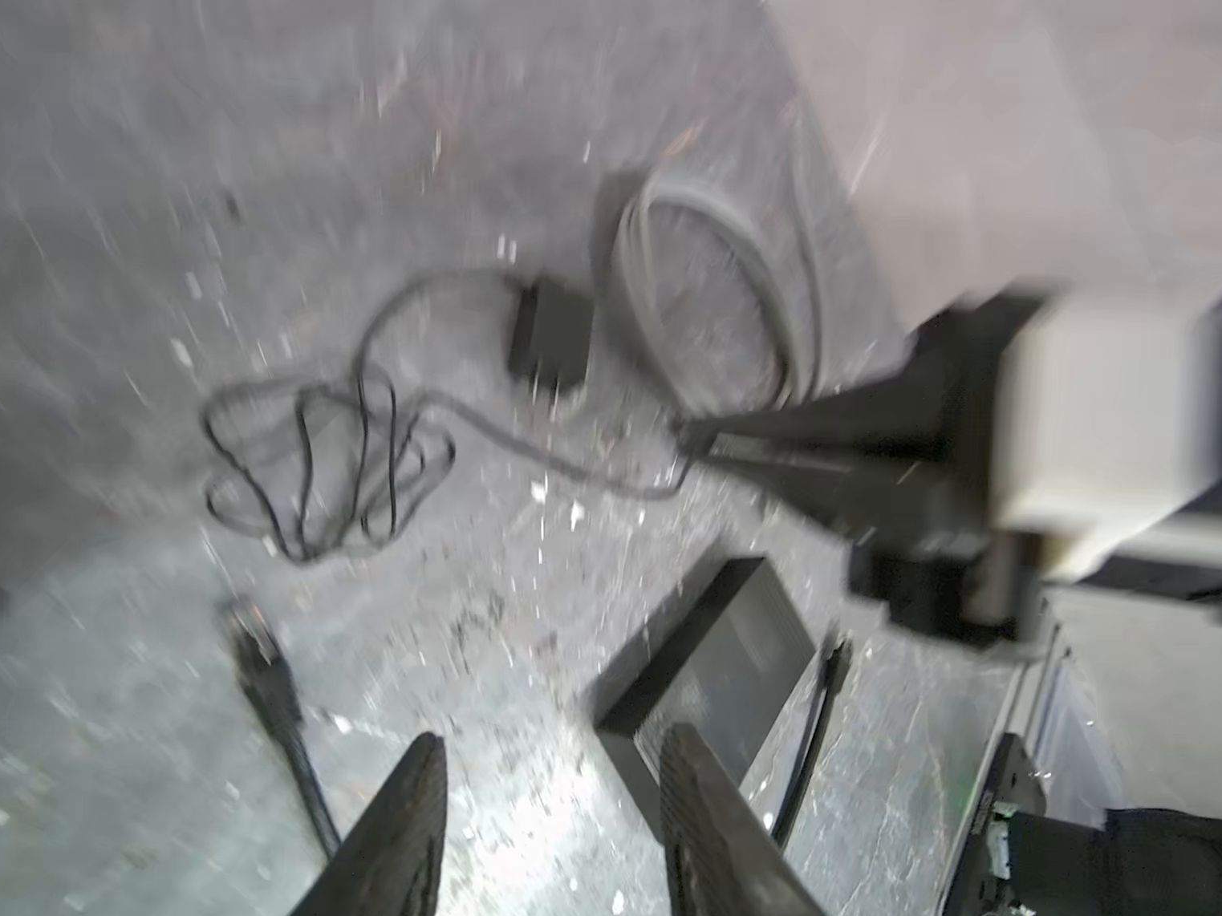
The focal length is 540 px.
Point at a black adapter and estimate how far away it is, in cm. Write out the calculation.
Position in the image: (554, 322)
Edges: (544, 388), (559, 283)
Span in the image = sqrt((559 - 544)^2 + (388 - 283)^2) = 106 px
Actual span ≈ 5.3 cm
Depth = focal length * actual span / span in the image = 540 * 5.3 / 106 = 27.0 cm
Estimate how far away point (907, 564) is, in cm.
18.5
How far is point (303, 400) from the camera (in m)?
0.224
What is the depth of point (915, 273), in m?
0.609
